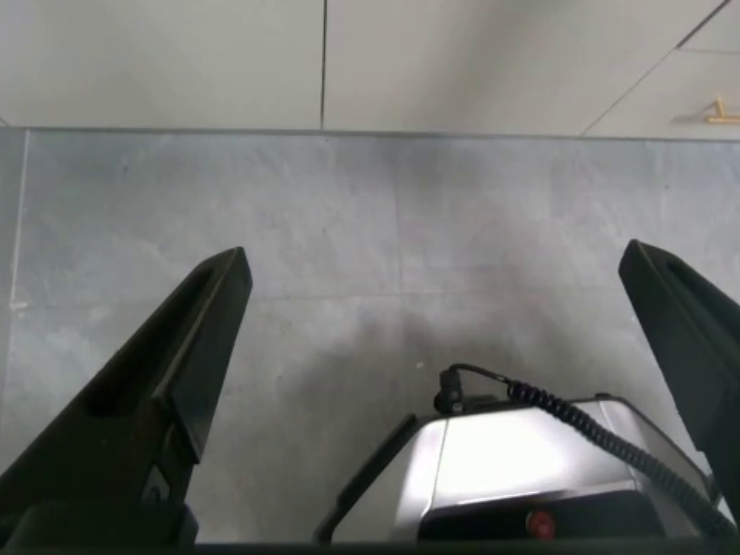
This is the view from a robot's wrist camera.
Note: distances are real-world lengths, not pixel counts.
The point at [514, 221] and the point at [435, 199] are 0.137 metres apart.
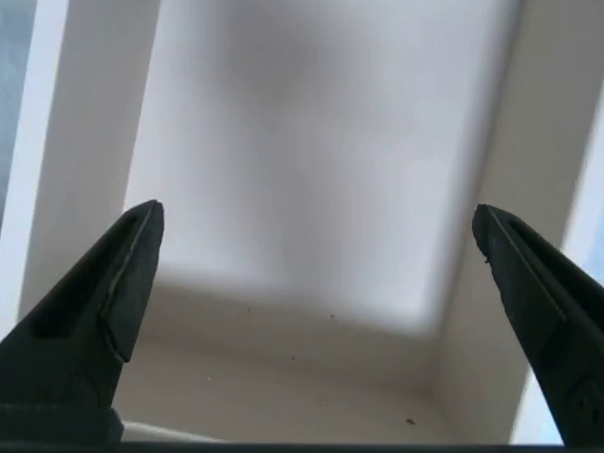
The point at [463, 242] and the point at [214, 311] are 0.240 metres apart.
